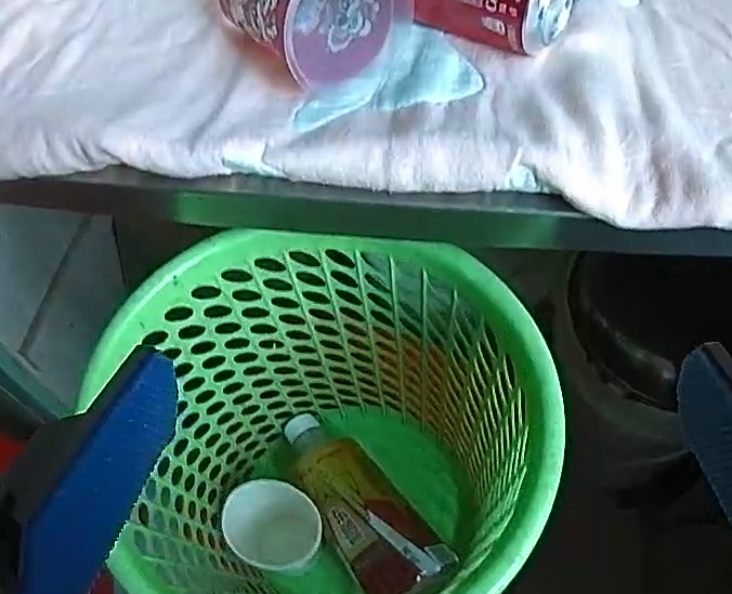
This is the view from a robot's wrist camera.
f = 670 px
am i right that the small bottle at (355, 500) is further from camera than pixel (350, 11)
yes

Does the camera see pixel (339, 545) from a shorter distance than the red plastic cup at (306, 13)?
no

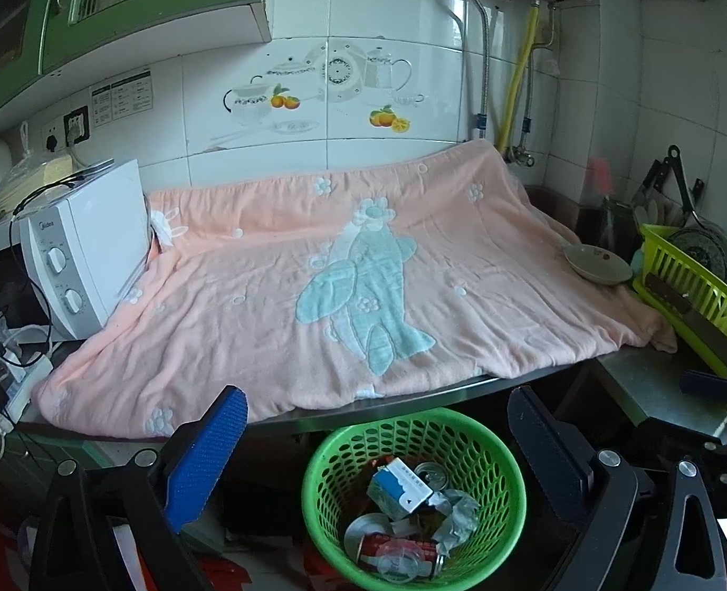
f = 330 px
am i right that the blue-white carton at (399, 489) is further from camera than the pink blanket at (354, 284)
no

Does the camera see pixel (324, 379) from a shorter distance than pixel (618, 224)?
yes

